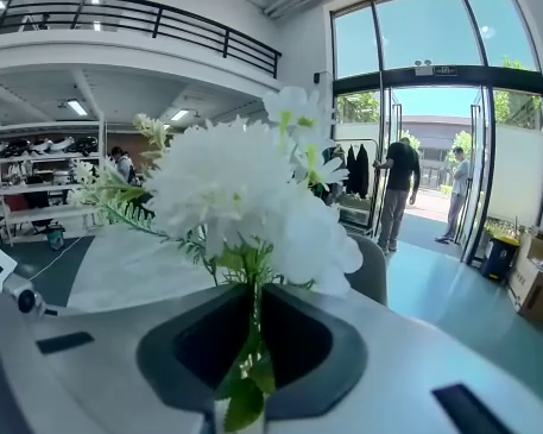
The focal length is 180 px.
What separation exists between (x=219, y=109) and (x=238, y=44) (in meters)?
2.153

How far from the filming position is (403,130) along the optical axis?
2496 millimetres

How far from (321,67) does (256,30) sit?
5.884ft

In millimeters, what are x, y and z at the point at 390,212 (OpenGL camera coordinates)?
(1739, 35, -2384)

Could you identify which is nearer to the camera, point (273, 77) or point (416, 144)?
point (416, 144)

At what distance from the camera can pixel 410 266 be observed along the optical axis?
2.073m

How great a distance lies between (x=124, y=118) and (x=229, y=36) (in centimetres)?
461.1

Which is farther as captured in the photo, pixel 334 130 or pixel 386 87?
pixel 334 130

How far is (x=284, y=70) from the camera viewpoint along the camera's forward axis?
10.589ft

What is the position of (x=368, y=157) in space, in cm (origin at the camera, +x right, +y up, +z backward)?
(167.1, 97.0, -274.3)

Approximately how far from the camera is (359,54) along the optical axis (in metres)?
2.355

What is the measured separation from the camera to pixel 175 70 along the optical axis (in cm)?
192.1

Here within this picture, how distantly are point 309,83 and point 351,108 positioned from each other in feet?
3.181

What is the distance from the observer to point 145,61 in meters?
1.595

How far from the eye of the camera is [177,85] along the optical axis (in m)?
2.579

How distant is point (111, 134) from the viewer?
4818 millimetres

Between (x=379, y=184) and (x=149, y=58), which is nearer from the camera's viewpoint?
(x=149, y=58)
